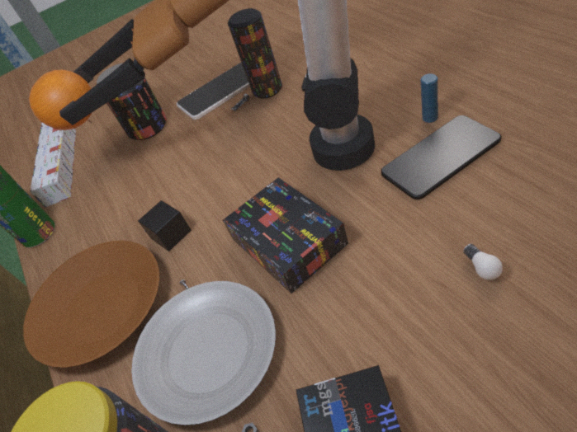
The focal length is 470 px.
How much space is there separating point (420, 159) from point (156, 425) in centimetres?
42.1

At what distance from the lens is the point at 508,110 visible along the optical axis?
622 millimetres

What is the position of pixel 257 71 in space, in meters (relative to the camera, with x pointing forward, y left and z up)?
(0.737, 0.048, 0.229)

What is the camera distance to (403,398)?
0.419 m

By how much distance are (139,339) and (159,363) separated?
3.6 cm

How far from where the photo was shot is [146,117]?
0.755 metres

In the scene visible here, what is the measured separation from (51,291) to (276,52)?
0.561m

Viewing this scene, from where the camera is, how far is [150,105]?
0.753 metres

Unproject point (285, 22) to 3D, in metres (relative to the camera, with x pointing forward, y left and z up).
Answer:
(0.940, 0.007, 0.392)

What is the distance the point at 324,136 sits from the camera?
0.612 m

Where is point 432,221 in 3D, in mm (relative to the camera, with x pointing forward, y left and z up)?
(535, -165, -6)

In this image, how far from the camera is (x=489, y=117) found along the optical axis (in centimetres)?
62.2

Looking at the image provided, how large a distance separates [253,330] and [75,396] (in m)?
0.193

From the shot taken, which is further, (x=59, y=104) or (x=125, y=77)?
(x=59, y=104)

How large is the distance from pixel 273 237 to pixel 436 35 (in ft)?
1.628

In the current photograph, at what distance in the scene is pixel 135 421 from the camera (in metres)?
0.350

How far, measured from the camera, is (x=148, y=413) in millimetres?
470

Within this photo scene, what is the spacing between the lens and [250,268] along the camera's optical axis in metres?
0.556

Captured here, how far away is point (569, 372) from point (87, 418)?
0.385 metres
